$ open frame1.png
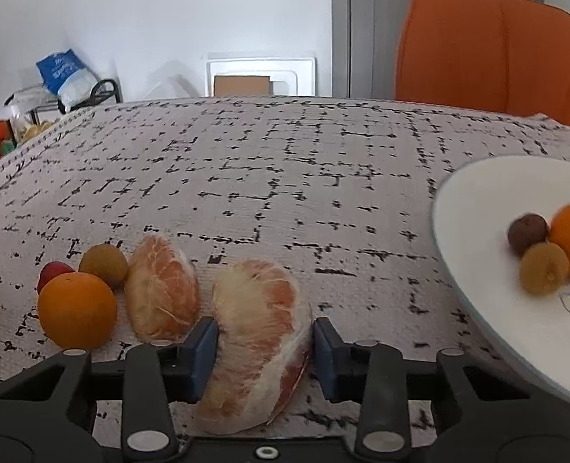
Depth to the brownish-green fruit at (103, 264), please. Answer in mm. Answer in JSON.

{"answer_mm": 188}

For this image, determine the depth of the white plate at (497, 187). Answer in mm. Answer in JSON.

{"answer_mm": 220}

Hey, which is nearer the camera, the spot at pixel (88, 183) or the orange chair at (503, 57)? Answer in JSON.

{"answer": "spot at pixel (88, 183)"}

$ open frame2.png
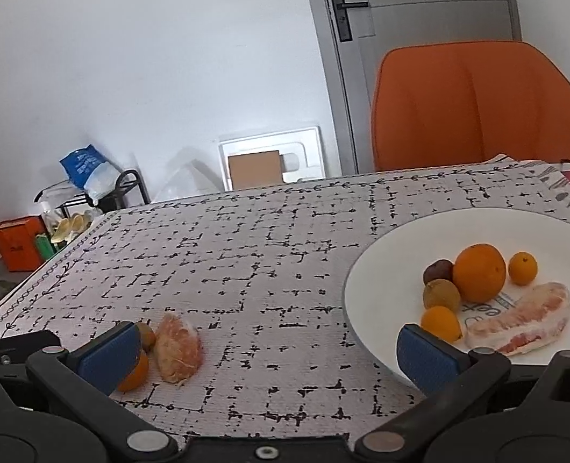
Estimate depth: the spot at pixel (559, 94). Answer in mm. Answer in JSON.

{"answer_mm": 629}

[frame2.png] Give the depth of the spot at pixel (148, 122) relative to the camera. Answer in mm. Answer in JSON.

{"answer_mm": 1830}

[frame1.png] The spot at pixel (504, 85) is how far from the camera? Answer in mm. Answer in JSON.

{"answer_mm": 621}

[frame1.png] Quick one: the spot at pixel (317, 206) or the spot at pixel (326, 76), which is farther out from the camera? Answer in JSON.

{"answer": "spot at pixel (326, 76)"}

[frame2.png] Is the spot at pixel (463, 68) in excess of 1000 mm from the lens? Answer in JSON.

{"answer": false}

